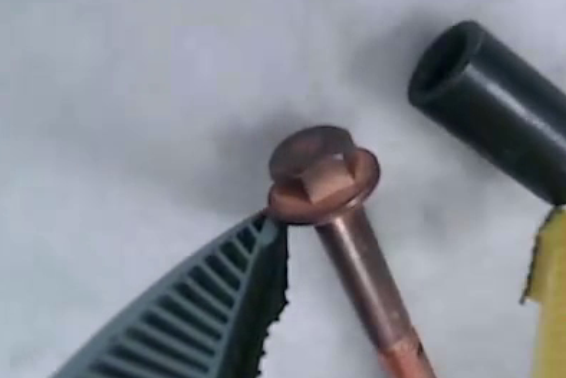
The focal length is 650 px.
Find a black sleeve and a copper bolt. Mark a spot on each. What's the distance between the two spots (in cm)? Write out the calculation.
Black sleeve: at (510, 134), depth: about 11.5 cm
Copper bolt: at (352, 255), depth: about 11.9 cm
Gap across the image: about 3.6 cm
Depth gap = 11.9 - 11.5 = 0.4 cm
Total distance = sqrt(gap across the image^2 + depth gap^2) = sqrt(3.6^2 + 0.4^2) = 3.6 cm
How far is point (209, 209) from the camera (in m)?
0.13
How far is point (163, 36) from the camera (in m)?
0.12
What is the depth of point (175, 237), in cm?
13.3
